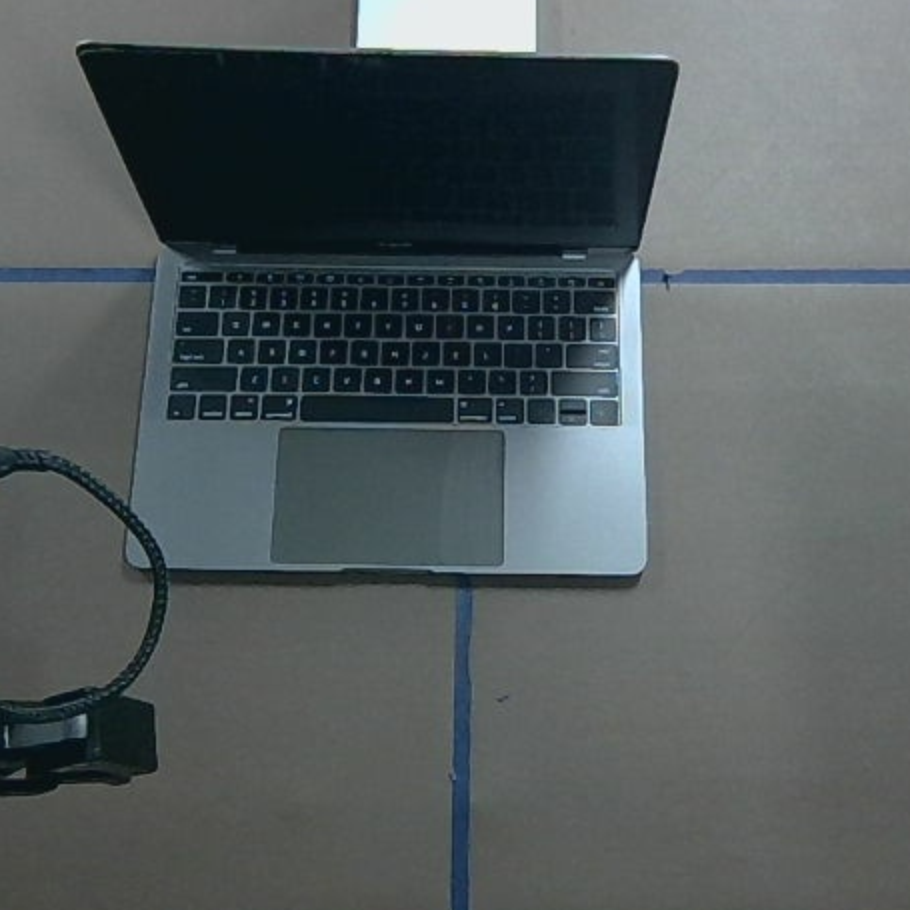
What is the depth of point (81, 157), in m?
0.926
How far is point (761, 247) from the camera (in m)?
0.904
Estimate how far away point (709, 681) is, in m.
0.806
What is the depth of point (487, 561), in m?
0.823
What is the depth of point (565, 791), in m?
0.785
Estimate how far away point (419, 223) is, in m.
0.899
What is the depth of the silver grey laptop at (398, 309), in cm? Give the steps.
Actual size ≈ 31.3 cm
Edges: (151, 309), (645, 309)
Apparent size = 645 − 151 = 494 px
Focal length ≈ 1400 px
Distance from the camera = focal length × actual size / apparent size = 1400 × 31.3 / 494 = 88.7 cm
